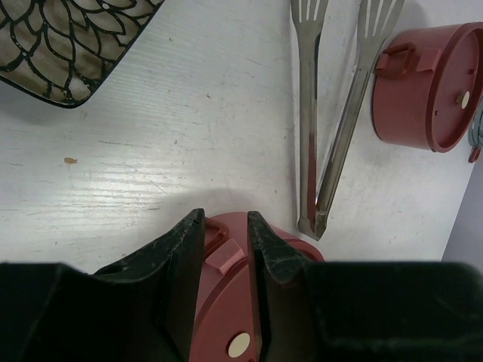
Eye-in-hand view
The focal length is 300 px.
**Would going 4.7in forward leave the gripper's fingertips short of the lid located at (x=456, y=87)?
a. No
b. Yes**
b

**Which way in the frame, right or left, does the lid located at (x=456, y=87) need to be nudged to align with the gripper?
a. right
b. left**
b

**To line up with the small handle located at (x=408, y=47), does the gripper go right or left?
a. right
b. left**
a

